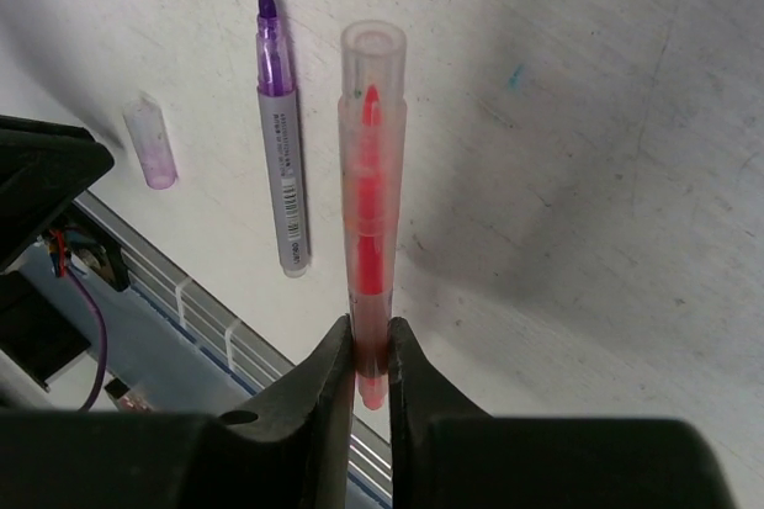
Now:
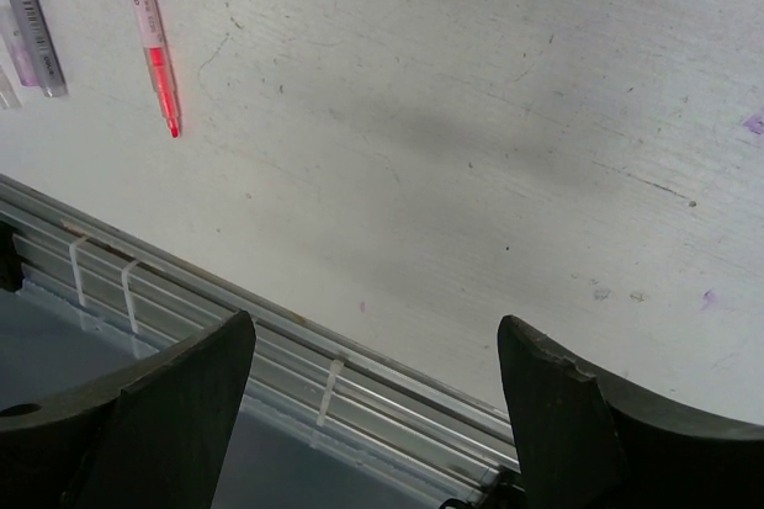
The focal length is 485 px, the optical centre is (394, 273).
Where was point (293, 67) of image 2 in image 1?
[484, 316]
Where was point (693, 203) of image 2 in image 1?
out of view
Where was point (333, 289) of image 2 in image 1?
hidden
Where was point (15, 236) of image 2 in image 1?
[123, 252]
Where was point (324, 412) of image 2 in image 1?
out of view
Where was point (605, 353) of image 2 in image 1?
out of view
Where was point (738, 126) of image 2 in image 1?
out of view
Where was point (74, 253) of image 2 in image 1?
[179, 293]
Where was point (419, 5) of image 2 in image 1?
[715, 367]
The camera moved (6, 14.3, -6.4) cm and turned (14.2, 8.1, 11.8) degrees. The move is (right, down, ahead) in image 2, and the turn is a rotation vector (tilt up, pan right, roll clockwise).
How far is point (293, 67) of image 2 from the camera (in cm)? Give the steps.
Same point in image 1: (484, 316)
Lens distortion: small
Without the rotation = (484, 316) rotated by (-14.2, -8.1, -11.8) degrees = (437, 427)
Parallax in y = 427 - 67 = 360 px
Pixels from centre = 427 - 273 = 154 px
Depth = (focal length * move down - pixels from centre * move ahead) / parallax = (485 * 14.3 - 154 * (-6.4)) / 360 = (6935.5 - (-985.6)) / 360 = 7921.1 / 360 = 22.0 cm
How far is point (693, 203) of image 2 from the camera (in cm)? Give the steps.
Same point in image 1: out of view, so can't triangulate
Estimated depth ≈ 19.0 cm
